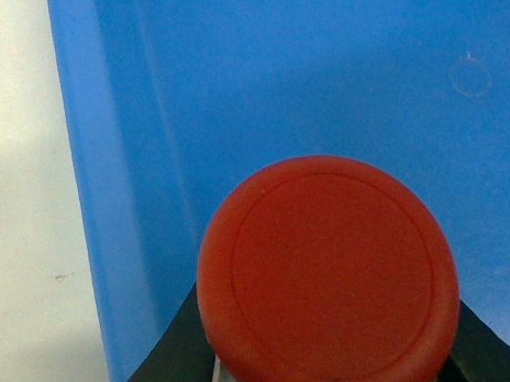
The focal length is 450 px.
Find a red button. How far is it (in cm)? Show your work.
Pixel: (328, 284)
Edge pixels: (198, 275), (455, 275)
Span in pixels = 455 - 198 = 257 px
Physical span ≈ 3.8 cm
Distance = focal length * physical span / span in pixels = 450 * 3.8 / 257 = 6.7 cm
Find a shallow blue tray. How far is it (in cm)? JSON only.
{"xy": [250, 19], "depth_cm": 17.1}
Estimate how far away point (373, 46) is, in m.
0.168
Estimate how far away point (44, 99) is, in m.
0.158
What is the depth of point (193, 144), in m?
0.150
